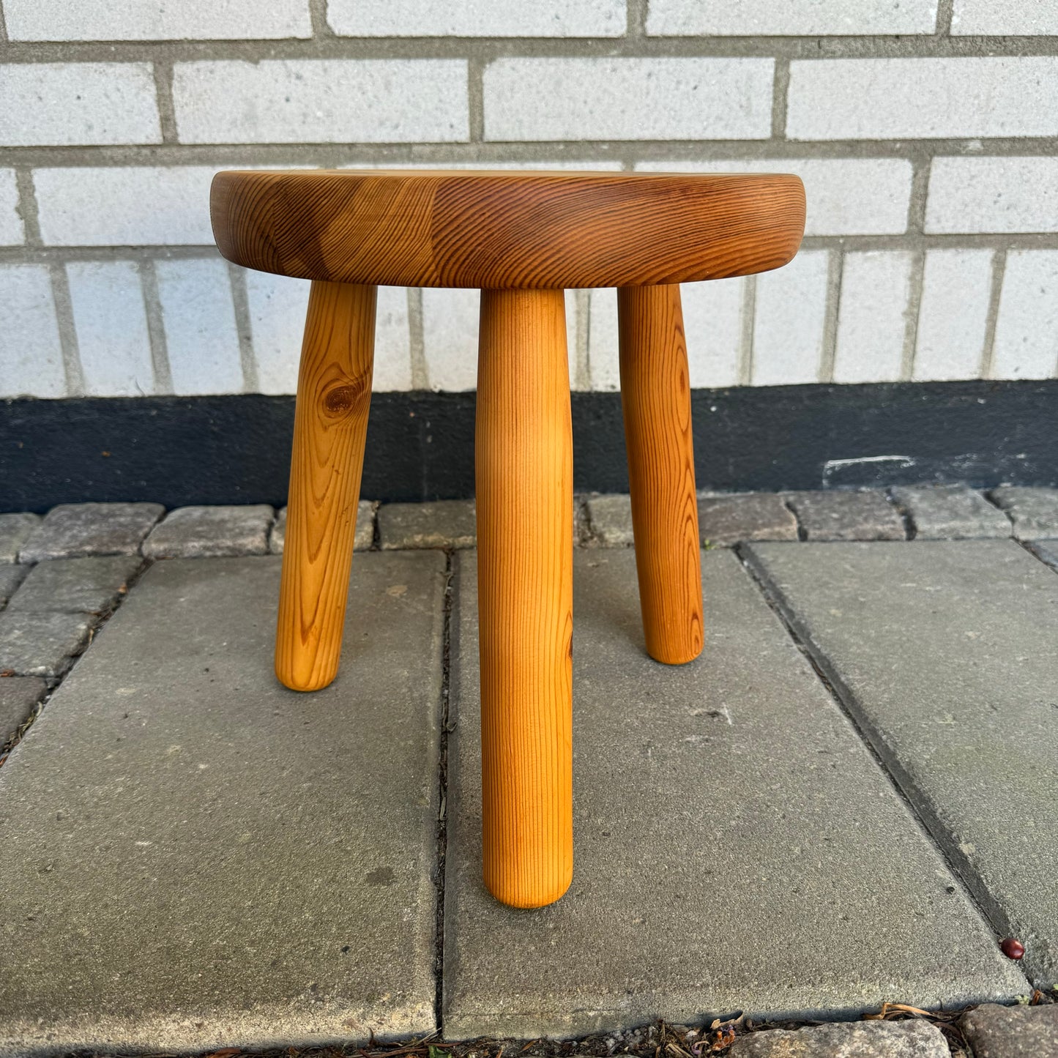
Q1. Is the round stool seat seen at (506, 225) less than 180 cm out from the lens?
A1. yes

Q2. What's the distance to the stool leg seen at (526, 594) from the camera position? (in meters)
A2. around 0.839 m

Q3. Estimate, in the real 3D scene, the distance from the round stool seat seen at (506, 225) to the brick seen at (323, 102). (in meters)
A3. around 0.625 m

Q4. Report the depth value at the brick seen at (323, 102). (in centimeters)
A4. around 133.3 cm

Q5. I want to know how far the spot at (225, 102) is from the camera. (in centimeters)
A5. around 133.3 cm

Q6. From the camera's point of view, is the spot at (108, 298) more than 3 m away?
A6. no

